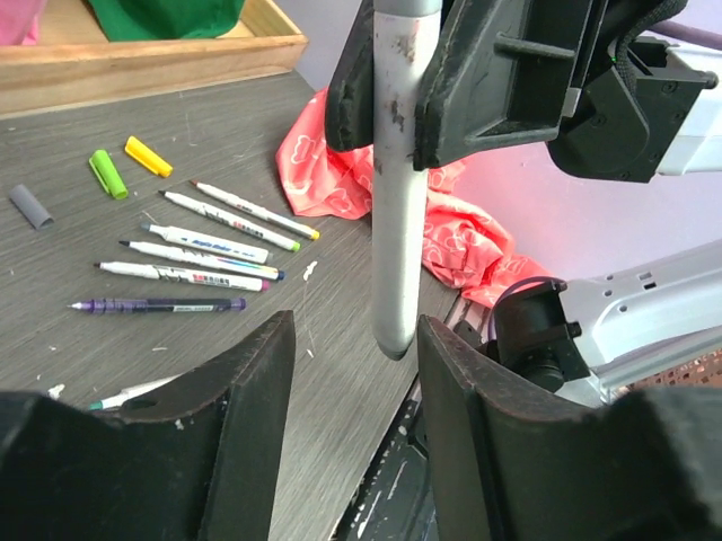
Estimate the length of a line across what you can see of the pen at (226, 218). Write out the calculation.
Real size ~ 13.4 cm
Endpoints: (159, 190), (299, 248)
Size in pixels = sqrt((299 - 159)**2 + (248 - 190)**2) = 152 px
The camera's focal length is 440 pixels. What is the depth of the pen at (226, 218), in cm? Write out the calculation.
Distance = focal length * real size / size in pixels = 440 * 13.4 / 152 = 38.8 cm
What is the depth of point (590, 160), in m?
0.224
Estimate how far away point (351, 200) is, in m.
0.522
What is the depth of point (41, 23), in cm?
38.6
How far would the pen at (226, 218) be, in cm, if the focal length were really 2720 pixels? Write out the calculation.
Distance = focal length * real size / size in pixels = 2720 * 13.4 / 152 = 239.8 cm
